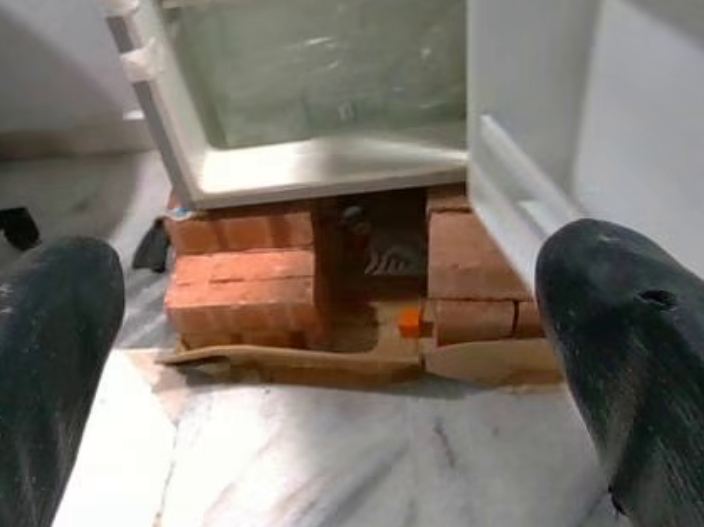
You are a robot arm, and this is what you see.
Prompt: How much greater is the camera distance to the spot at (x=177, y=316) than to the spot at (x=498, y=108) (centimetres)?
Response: 29.7 centimetres

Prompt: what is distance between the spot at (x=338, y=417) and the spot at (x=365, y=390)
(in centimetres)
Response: 5.0 centimetres

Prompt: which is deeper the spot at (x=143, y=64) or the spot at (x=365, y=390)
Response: the spot at (x=365, y=390)

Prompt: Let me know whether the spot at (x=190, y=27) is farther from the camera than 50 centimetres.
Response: yes

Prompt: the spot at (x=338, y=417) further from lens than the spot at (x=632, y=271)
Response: yes

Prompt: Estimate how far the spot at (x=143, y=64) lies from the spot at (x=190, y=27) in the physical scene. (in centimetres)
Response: 9.2 centimetres

